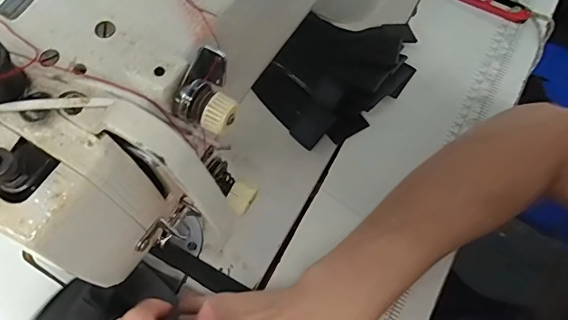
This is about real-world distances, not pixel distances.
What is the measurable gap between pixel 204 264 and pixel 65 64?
0.724 ft

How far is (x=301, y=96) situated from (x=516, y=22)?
0.725 feet

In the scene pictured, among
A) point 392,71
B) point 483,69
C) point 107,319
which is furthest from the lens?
point 483,69

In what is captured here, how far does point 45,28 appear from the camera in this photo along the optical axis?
0.157 m

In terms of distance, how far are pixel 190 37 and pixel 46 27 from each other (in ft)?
0.179

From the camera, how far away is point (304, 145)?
14.99 inches

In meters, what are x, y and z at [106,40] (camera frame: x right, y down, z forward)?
(-0.065, -0.044, 0.156)

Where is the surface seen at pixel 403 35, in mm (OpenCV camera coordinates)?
(105, -112, 414)

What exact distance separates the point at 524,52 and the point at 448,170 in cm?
18.4

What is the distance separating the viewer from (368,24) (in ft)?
1.444

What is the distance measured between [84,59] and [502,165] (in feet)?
0.930

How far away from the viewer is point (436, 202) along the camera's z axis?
31.1 centimetres

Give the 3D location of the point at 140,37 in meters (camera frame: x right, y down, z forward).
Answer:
(-0.053, -0.045, 0.158)

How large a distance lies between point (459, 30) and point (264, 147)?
219mm

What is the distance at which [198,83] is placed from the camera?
0.160 m

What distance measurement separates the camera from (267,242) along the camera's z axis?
1.150ft

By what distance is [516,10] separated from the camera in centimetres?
44.3

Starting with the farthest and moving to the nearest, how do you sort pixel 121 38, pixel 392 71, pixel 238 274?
pixel 392 71, pixel 238 274, pixel 121 38

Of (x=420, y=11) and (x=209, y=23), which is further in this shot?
(x=420, y=11)

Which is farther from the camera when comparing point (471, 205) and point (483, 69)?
point (483, 69)

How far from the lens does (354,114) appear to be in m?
0.379

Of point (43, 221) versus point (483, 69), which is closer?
point (43, 221)

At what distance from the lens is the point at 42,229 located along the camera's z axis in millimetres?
137
